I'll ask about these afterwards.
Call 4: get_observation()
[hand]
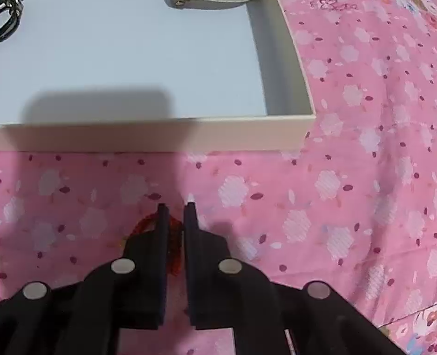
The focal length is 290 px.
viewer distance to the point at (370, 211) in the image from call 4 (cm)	14.4
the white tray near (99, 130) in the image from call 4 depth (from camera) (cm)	13.1
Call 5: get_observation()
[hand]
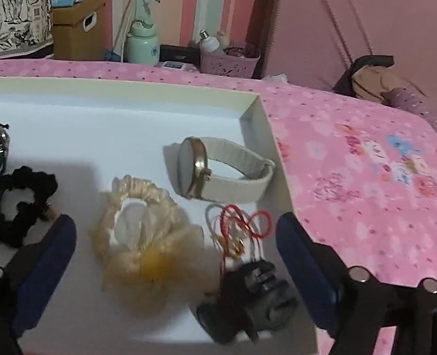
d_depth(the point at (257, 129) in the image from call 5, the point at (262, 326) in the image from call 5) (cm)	12.5
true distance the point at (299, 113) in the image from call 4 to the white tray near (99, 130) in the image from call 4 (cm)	10.3
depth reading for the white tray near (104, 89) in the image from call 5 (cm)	25.8
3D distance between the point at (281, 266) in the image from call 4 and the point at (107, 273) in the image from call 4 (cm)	9.1
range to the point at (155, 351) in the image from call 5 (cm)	14.9
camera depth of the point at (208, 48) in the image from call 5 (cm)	86.0
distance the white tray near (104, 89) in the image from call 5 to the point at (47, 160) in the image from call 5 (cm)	9.2
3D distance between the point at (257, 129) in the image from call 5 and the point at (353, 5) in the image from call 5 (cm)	78.8
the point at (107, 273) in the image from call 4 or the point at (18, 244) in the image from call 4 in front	point at (107, 273) in the image from call 4
